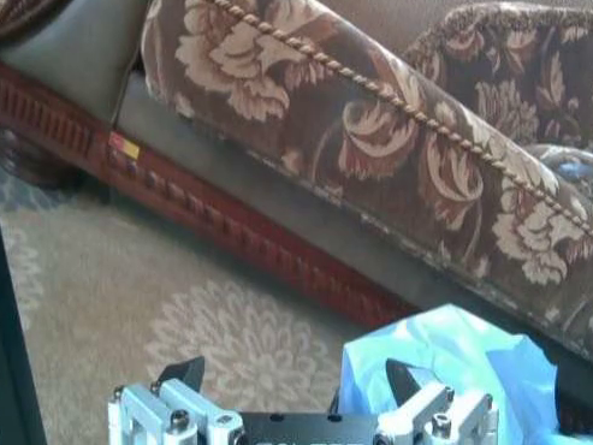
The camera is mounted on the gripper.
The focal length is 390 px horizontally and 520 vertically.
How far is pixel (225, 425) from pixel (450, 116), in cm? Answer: about 68.6 cm
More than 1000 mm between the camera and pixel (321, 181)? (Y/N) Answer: N
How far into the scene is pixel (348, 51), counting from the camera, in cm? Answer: about 66.5 cm
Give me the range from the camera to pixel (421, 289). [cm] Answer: about 86.8 cm
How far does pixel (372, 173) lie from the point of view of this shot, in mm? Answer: about 693 mm
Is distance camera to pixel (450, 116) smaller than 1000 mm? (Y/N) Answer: Y
